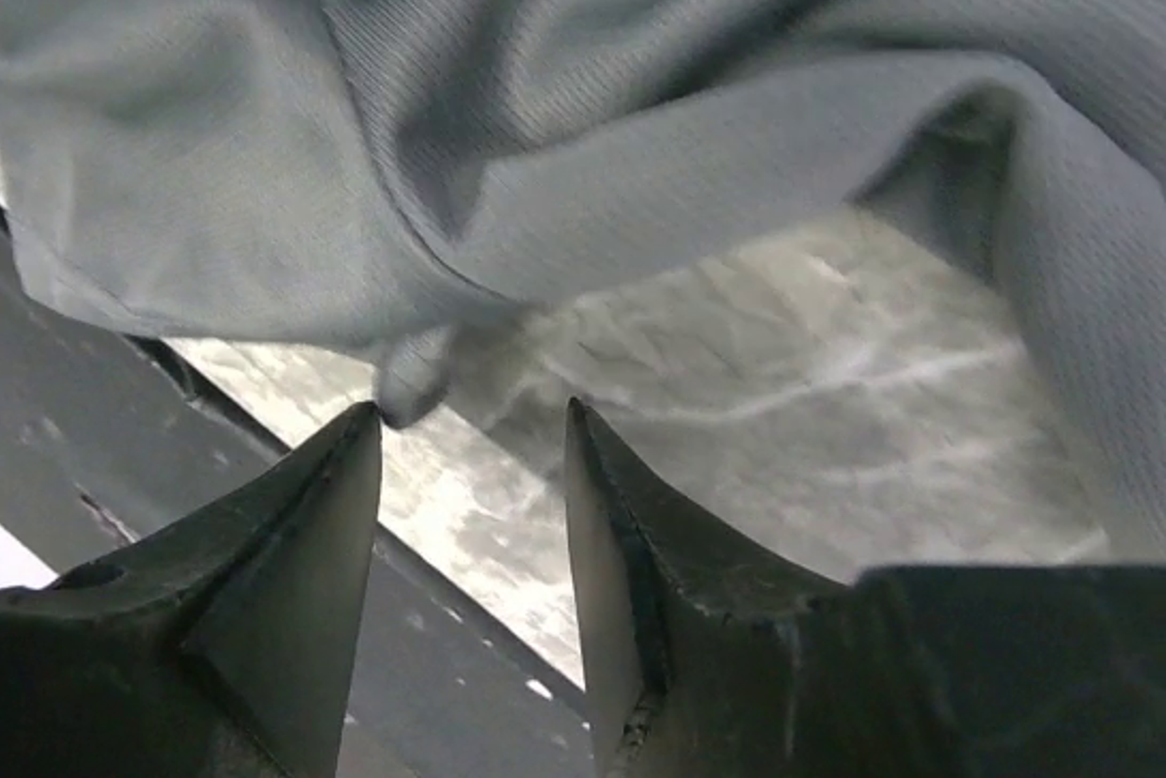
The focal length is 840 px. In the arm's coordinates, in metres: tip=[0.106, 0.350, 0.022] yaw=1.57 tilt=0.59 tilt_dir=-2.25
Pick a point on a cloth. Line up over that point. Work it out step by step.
Cloth: at (366, 80)
Spot straight below the gripper: (495, 398)
Error right in the picture ≈ 0.002 m
Error up in the picture ≈ 0.065 m
Picture right, in the arm's axes = (cos(yaw), sin(yaw)) = (cos(1.57), sin(1.57)) = (0.001, 1.000)
Picture up, in the arm's axes = (-sin(yaw), cos(yaw)) = (-1.000, 0.001)
Move = error right · picture right + error up · picture up = 0.002 · (0.001, 1.000) + 0.065 · (-1.000, 0.001) = (-0.065, 0.002) m
New position = tip + move = (0.106, 0.350) + (-0.065, 0.002) = (0.041, 0.352) m
Distance to move = √((-0.065)² + 0.002²) = 0.065 m
Lined up already (within 0.02 m)? 0.065 ≥ 0.02, so no
